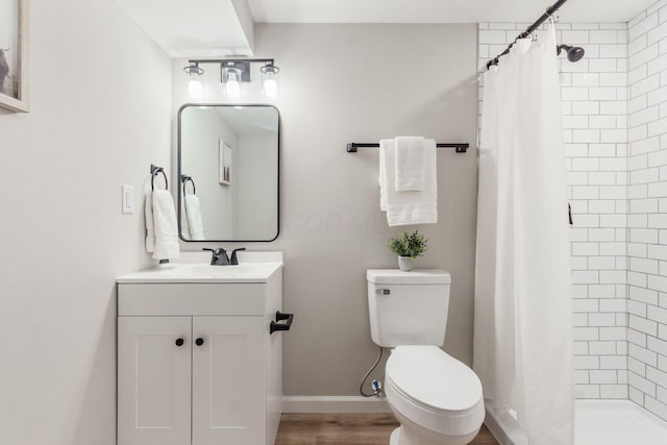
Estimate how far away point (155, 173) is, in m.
1.74
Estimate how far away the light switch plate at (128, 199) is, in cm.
150.1
